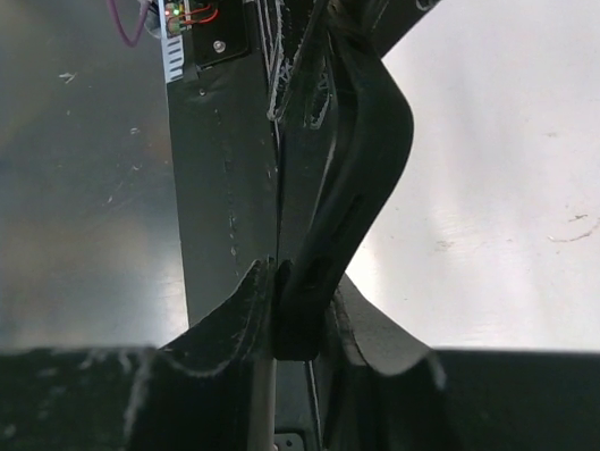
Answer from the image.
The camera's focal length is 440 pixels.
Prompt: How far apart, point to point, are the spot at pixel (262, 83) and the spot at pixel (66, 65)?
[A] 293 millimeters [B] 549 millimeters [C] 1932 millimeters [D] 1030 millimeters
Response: A

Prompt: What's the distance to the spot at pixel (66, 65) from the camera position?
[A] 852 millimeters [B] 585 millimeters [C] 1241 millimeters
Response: B

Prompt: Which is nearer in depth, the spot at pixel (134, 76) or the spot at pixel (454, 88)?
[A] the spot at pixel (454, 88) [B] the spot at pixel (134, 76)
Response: A

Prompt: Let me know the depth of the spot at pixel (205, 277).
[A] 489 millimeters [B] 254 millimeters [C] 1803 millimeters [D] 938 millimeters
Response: A

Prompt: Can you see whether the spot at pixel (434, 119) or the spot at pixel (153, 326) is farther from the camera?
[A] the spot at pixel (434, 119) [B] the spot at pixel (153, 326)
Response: B

